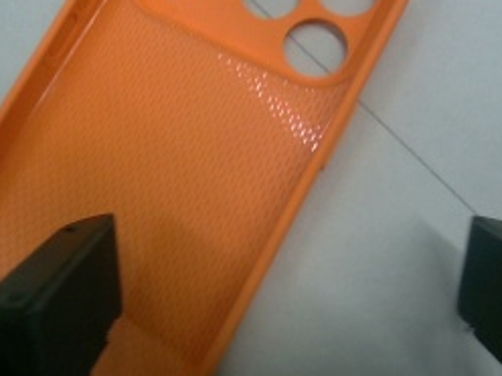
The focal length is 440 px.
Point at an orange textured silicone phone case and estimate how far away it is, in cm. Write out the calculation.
Pixel: (154, 166)
Edge pixels: (2, 103), (275, 248)
Apparent span = √((275 − 2)² + (248 − 103)²) = 309 px
Physical span ≈ 7.6 cm
Depth = focal length × physical span ÷ apparent span = 440 × 7.6 ÷ 309 = 10.8 cm
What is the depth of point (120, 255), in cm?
10.7
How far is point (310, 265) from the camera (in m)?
0.108
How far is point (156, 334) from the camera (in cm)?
10.4
